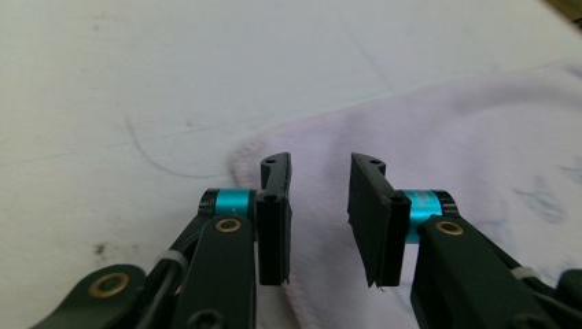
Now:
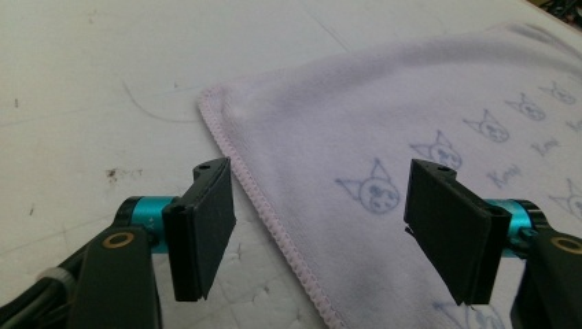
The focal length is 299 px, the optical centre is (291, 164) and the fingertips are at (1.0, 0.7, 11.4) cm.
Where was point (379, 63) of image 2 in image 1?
[431, 111]
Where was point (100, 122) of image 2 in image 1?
[94, 172]
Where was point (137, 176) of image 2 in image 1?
[131, 254]
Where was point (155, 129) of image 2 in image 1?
[160, 186]
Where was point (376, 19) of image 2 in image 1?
[423, 48]
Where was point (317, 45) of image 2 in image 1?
[357, 79]
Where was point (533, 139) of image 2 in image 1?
out of view
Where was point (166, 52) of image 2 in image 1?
[181, 76]
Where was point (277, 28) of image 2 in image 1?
[312, 51]
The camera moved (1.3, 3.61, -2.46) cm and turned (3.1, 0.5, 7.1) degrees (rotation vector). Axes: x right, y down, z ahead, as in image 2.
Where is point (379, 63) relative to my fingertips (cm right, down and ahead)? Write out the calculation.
Same point in image 1: (431, 111)
Lens distortion: small
Without the rotation = (431, 111) rotated by (-3.1, -0.5, -7.1) degrees = (420, 111)
Shift in y = 111 − 63 = 48 px
Pixels from centre = 111 − 164 = -53 px
Depth = (focal length × move down − pixels from centre × move ahead) / shift = (299 × 3.61 − (-53) × (-2.46)) / 48 = (1079.39 − 130.38) / 48 = 949.01 / 48 = 19.8 cm
Right of the camera = (x − centre x) × depth / focal length = (379 − 291) × 19.8 / 299 = 5.8 cm
Down from the camera = (y − centre y) × depth / focal length = (63 − 164) × 19.8 / 299 = -6.7 cm
From the fingertips = (right, down, depth) − fingertips = (5.8, -6.7, 19.8) − (1.0, 0.7, 11.4) = (4.8, -7.4, 8.4) cm
Between the fingers? no
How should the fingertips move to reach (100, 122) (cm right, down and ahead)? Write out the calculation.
Same point in image 1: (94, 172)
Lens distortion: small
Without the rotation = (94, 172) rotated by (-3.1, -0.5, -7.1) degrees = (93, 213)
Shift in y = 213 − 122 = 91 px
Pixels from centre = 213 − 164 = 49 px
Depth = (focal length × move down − pixels from centre × move ahead) / shift = (299 × 3.61 − 49 × (-2.46)) / 91 = (1079.39 − (-120.54)) / 91 = 1199.93 / 91 = 13.2 cm
Right of the camera = (x − centre x) × depth / focal length = (100 − 291) × 13.2 / 299 = -8.4 cm
Down from the camera = (y − centre y) × depth / focal length = (122 − 164) × 13.2 / 299 = -1.9 cm
From the fingertips = (right, down, depth) − fingertips = (-8.4, -1.9, 13.2) − (1.0, 0.7, 11.4) = (-9.4, -2.6, 1.8) cm
Between the fingers? no
